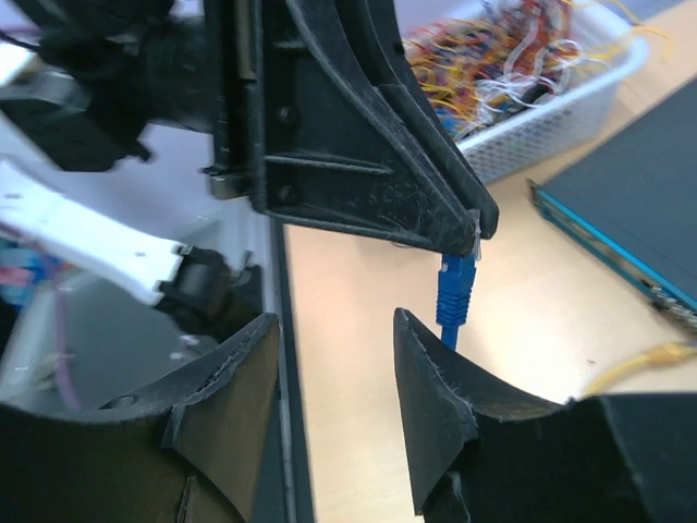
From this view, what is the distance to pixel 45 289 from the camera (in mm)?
877

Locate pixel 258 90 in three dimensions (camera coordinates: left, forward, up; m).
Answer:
(0.032, 0.149, 0.060)

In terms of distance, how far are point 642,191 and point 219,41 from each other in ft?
1.297

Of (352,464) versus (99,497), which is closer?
(99,497)

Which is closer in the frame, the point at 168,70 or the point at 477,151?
the point at 168,70

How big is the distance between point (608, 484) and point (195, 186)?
784mm

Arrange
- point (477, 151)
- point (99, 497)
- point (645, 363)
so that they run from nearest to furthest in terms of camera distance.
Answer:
point (99, 497), point (645, 363), point (477, 151)

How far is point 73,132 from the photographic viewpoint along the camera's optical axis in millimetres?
231

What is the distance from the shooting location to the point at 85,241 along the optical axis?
1.379 ft

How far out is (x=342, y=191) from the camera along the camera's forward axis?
15.8 cm

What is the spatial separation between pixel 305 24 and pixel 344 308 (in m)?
0.411

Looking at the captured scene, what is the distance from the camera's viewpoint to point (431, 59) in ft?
1.819

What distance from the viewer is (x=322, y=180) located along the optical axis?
16.1 cm

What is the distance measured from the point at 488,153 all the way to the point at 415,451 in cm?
41.5

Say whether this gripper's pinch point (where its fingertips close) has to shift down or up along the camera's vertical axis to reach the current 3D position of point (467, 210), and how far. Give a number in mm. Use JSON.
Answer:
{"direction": "up", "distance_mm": 38}

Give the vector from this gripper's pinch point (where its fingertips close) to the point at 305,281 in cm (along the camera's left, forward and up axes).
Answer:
(5.5, 42.7, -0.3)

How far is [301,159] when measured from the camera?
0.522ft

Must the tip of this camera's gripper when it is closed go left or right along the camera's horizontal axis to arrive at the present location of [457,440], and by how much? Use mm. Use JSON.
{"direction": "right", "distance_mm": 21}

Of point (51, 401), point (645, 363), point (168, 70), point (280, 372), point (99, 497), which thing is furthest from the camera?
point (51, 401)

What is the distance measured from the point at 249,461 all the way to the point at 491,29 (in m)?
0.592

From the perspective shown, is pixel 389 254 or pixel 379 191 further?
pixel 389 254

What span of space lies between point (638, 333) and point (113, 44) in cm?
43.0

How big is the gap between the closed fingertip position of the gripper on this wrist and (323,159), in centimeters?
5.8

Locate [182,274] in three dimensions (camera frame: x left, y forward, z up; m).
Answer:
(0.180, 0.458, -0.010)

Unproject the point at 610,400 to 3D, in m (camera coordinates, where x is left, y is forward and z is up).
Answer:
(-0.020, 0.034, -0.011)

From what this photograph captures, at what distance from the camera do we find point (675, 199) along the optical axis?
1.221ft

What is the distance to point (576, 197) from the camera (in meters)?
0.417
